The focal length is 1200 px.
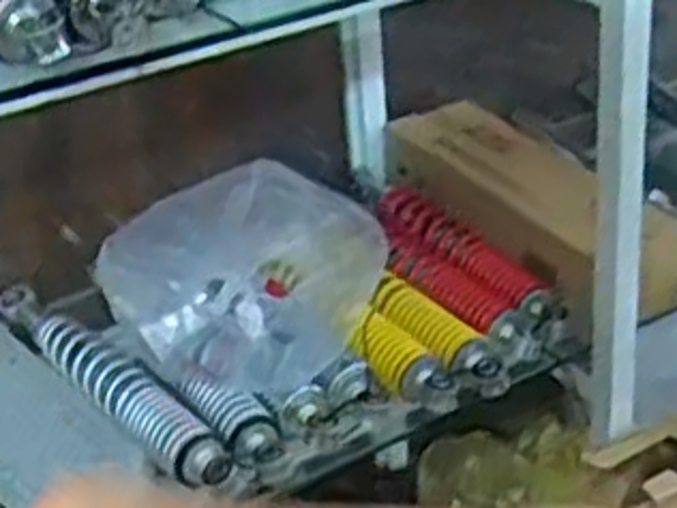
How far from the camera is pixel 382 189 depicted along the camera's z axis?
3.973 feet

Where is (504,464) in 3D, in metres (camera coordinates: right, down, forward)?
(0.181, 0.228, 1.312)

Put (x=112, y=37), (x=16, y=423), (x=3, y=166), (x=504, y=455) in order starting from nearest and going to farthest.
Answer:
1. (x=112, y=37)
2. (x=16, y=423)
3. (x=3, y=166)
4. (x=504, y=455)

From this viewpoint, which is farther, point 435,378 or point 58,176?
point 58,176

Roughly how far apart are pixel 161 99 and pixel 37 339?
10.05 inches

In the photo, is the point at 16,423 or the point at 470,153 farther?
the point at 470,153

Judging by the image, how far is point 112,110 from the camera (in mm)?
1113

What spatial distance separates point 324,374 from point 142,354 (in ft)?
0.479

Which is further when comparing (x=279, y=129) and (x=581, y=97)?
(x=581, y=97)

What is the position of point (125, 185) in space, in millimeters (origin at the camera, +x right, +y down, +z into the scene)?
(-209, -67, 1172)

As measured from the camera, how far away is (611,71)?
33.42 inches

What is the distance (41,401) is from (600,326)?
18.19 inches

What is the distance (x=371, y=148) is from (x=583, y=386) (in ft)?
1.043

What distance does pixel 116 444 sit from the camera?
923mm

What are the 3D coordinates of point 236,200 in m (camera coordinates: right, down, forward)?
(-0.083, -0.044, 0.979)

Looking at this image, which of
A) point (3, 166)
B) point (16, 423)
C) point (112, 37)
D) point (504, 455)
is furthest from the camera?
point (504, 455)

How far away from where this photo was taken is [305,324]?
37.51 inches

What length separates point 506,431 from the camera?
139.7 centimetres

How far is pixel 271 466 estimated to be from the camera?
2.933 feet

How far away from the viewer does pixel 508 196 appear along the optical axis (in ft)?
3.518

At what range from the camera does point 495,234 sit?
3.531ft

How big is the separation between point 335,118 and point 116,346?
1.033ft
